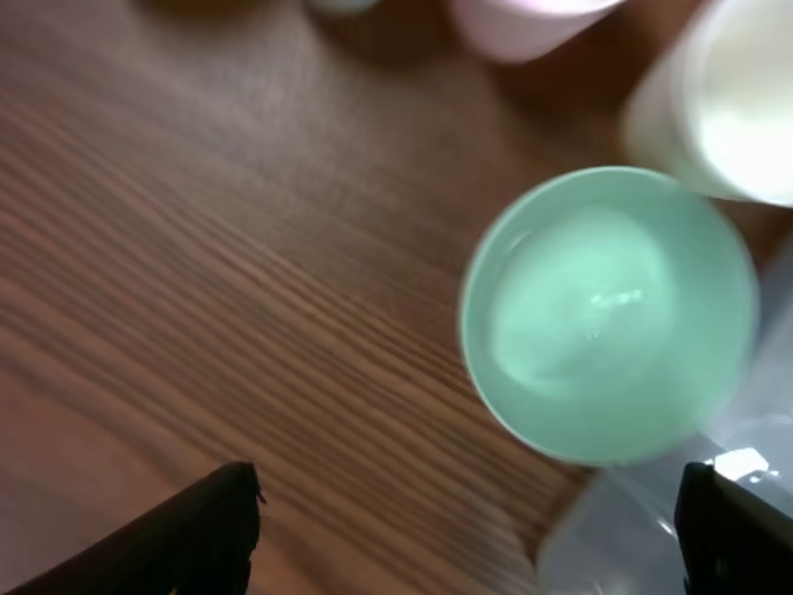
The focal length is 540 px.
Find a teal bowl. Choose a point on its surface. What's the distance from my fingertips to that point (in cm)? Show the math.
Where the fingertips would meet: at (467, 488), depth ≈ 9.5 cm
Teal bowl: at (608, 299), depth ≈ 25.8 cm
Ahead = object depth − fingertip depth = 25.8 − 9.5 = 16.3 cm
Right of the fingertips ≈ 6.6 cm
Down from the fingertips ≈ -3.3 cm
Total distance = √(ahead² + right² + down²) = √(16.3² + 6.6² + (-3.3)²) = 17.9 cm
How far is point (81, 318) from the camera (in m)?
0.238
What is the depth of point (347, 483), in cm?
26.0
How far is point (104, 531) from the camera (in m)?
0.252
